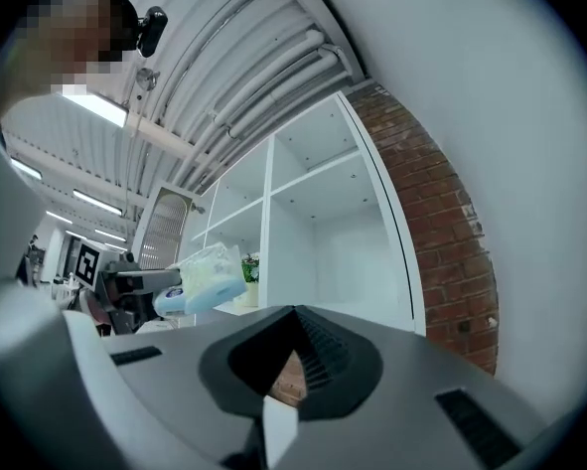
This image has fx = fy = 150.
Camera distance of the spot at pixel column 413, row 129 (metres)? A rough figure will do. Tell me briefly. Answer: I'd say 0.50 m.
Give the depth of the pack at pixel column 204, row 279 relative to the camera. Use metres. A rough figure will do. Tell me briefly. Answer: Roughly 0.18 m.
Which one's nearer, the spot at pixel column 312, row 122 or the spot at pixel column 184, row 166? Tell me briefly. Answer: That's the spot at pixel column 312, row 122.
